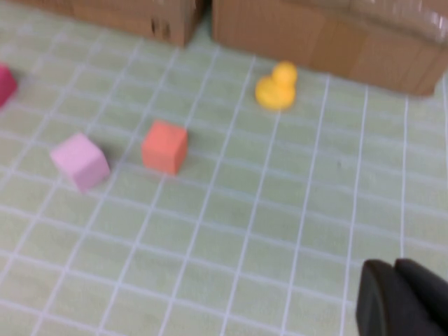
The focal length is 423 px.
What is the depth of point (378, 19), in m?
0.443
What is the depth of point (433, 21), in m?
0.422
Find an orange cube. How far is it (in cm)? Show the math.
Position in the image: (165, 147)
Opposite edges: (157, 170), (172, 125)
Size in the image = √((172 − 157)² + (170 − 125)²) = 47 px
Physical size ≈ 4.8 cm
Depth = focal length × physical size / size in the image = 423 × 4.8 / 47 = 43.2 cm
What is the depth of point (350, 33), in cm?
47.2
